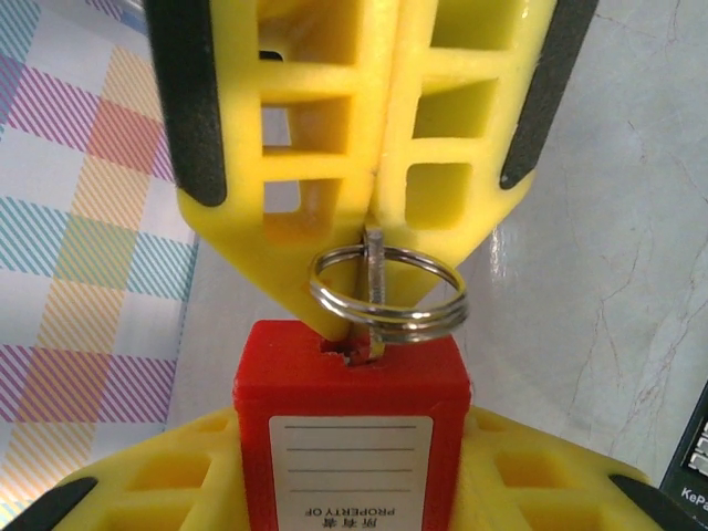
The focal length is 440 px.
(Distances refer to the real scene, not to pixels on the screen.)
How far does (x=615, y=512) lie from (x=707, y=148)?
0.22 metres

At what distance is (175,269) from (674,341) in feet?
2.01

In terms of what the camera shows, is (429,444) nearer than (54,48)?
Yes

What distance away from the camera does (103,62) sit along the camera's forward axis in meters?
0.62

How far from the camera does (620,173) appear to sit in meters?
0.23

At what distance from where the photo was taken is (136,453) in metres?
0.07

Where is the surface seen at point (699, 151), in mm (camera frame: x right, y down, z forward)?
(170, -56, 208)

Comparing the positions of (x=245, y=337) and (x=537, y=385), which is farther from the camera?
(x=245, y=337)

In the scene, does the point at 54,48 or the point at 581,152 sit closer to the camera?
the point at 581,152

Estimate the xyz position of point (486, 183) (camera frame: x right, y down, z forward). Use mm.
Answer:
(21, -13, 65)

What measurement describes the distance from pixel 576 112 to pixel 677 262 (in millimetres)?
107

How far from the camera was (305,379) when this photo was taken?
6.7cm

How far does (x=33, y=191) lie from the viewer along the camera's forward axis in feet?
1.79

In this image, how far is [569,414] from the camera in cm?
22.3

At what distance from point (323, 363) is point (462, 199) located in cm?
3.4

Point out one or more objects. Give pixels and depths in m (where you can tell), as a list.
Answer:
- steel split ring [443, 305]
- boxy red padlock [352, 382]: 0.066 m

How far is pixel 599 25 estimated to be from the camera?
0.26 m

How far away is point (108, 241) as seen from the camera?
59.6 centimetres
